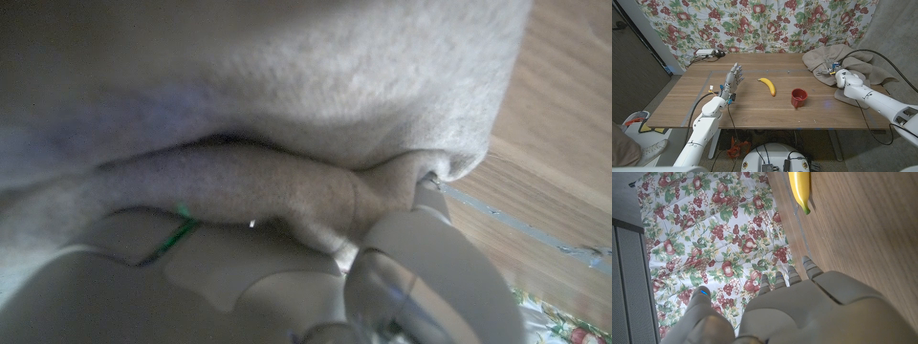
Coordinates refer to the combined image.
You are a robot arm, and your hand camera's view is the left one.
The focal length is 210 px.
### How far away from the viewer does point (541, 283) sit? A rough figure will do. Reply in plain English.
The range from the camera to point (541, 283) is 31cm.

